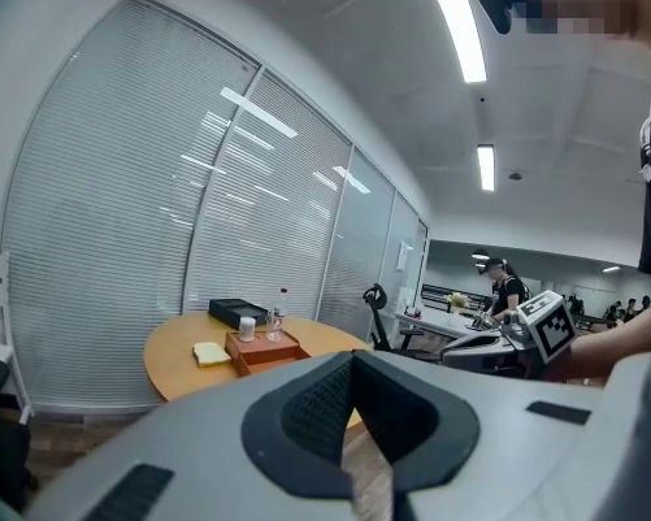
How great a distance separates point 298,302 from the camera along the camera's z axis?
1633 millimetres

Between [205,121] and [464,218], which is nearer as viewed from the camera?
[205,121]

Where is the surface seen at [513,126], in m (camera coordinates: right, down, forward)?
(2.701, -1.958, 1.713)

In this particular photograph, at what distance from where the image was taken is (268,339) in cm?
72.5

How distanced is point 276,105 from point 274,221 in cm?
86.9

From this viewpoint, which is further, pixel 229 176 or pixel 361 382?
pixel 229 176

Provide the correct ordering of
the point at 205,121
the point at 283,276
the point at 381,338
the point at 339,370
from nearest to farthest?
the point at 339,370, the point at 205,121, the point at 381,338, the point at 283,276

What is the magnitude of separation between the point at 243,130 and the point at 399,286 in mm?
2953

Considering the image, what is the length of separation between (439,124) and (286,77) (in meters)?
2.38

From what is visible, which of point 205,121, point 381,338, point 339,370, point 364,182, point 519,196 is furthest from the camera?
point 519,196

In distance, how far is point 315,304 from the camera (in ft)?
5.83

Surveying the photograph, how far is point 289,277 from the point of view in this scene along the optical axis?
1.54 metres

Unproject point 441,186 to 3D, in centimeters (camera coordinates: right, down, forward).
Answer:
(247.8, -160.5, 361.4)

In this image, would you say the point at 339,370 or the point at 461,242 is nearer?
the point at 339,370

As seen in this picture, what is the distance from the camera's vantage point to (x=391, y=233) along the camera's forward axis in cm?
265.0

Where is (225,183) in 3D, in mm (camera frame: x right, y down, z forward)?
(-619, -460, 1097)

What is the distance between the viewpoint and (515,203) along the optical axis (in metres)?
2.82

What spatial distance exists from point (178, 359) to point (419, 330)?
1837 mm

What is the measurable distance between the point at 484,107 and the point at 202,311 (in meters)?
3.74

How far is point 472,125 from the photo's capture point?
2.04 m

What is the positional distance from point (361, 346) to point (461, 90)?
3.10 meters

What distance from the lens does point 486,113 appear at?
1.77 m

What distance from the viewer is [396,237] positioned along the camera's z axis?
2775mm
